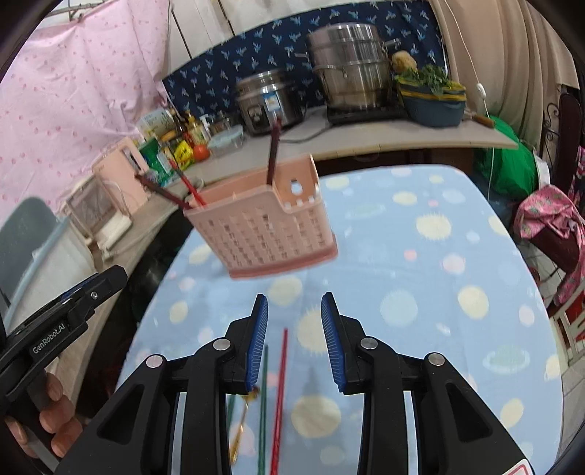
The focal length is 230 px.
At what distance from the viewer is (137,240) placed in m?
0.471

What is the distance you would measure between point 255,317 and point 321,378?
0.176 metres

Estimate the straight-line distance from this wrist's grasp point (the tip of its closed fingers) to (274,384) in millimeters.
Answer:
166

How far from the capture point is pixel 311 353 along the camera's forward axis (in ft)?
0.812

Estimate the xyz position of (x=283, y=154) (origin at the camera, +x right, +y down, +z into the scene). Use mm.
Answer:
(-32, -272, 636)

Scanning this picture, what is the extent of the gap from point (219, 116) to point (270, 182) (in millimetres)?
993

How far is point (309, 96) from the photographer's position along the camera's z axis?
3.192 feet

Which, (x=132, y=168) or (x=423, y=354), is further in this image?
(x=132, y=168)

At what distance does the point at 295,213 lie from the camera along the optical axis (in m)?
0.285

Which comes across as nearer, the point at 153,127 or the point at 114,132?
the point at 114,132

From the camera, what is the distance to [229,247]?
0.328 metres

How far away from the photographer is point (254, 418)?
204 millimetres

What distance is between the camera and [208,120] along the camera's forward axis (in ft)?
3.449

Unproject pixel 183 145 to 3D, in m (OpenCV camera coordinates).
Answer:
(-0.522, -0.469, 0.902)

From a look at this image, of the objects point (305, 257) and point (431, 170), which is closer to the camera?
point (305, 257)

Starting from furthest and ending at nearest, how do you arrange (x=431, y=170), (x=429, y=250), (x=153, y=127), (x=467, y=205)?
(x=153, y=127) > (x=431, y=170) > (x=467, y=205) > (x=429, y=250)

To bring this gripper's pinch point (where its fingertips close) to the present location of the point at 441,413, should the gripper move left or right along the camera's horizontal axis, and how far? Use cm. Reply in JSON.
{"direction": "right", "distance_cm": 4.1}

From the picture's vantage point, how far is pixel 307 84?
91.0cm

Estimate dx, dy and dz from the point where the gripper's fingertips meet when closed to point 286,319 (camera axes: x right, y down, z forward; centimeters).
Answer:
(-1.1, 6.3, 16.2)

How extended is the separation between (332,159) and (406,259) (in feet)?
1.303

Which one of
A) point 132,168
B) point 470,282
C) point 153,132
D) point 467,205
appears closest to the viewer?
point 470,282

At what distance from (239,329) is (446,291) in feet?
0.871

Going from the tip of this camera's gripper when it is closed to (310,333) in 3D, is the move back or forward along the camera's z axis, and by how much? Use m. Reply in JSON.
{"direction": "forward", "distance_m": 0.138}

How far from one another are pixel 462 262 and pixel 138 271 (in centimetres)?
79.9

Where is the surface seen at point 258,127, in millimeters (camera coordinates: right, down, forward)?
(-141, -468, 807)

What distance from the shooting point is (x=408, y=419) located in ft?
0.513

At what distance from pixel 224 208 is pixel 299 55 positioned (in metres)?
0.990
